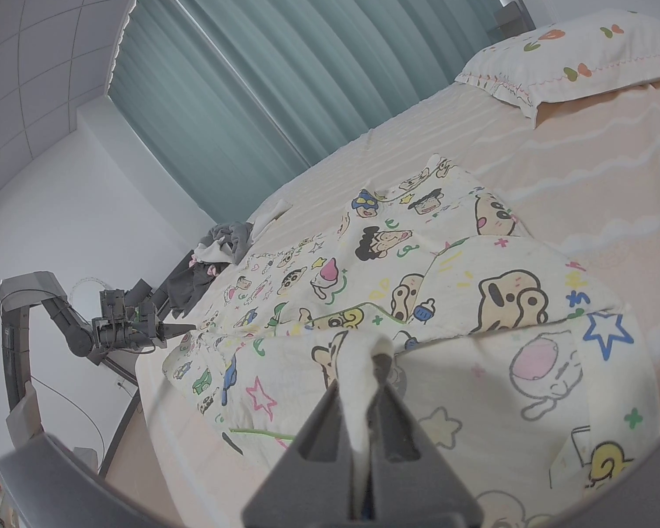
Prompt: Which is more close to camera, pixel (260, 176) or pixel (294, 103)? Answer in a sentence.
Response: Of pixel (260, 176) and pixel (294, 103), the one in front from the camera's view is pixel (294, 103).

Prompt: checking depth order, pixel (277, 137) or pixel (543, 389) nearer the camera? Answer in a sentence.
Response: Comparing how far pixel (277, 137) and pixel (543, 389) are from the camera, the nearer is pixel (543, 389).

Prompt: Need depth of pixel (243, 61) from the camera. Answer in a sentence.
Response: Along the camera's viewing axis, pixel (243, 61) is 1.22 m out.

Prompt: Give me the depth of pixel (541, 148). Answer in a sentence.
Response: From the viewpoint of this photo, pixel (541, 148) is 0.16 m away.

